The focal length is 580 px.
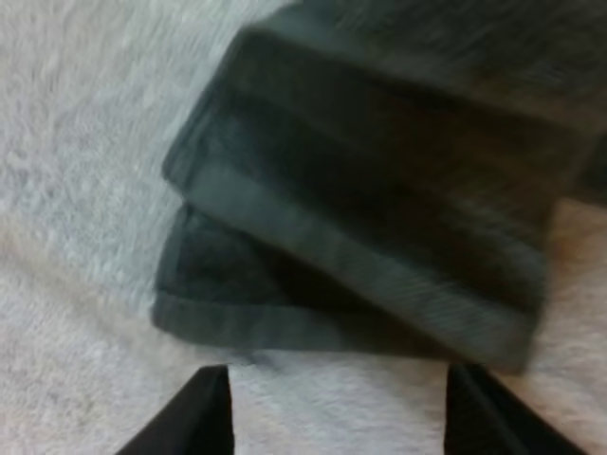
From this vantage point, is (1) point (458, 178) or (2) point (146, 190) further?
(2) point (146, 190)

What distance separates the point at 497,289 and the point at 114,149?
6.28 inches

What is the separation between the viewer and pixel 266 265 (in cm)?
16.8

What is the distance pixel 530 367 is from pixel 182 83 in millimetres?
181

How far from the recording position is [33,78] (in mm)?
235

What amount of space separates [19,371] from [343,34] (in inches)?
7.72

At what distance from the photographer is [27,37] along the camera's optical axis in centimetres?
23.4

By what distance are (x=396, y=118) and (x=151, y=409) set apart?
16.6cm

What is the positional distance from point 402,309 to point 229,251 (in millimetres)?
53

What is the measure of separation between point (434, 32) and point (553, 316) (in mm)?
135

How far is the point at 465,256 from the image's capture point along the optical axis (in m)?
0.16

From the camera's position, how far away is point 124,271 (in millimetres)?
241

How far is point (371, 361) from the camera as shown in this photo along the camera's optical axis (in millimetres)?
215

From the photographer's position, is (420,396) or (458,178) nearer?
(458,178)

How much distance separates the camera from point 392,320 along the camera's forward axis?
16.6cm

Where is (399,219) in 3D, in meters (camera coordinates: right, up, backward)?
(0.025, 0.005, -0.162)

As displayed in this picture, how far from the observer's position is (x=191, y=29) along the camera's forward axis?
0.23 metres

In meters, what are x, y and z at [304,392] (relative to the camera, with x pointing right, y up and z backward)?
(-0.002, -0.066, -0.243)

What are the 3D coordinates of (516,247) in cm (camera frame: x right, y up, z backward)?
(6.0, -0.3, -17.0)

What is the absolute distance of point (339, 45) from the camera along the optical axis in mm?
156

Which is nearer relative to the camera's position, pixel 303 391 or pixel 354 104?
pixel 354 104
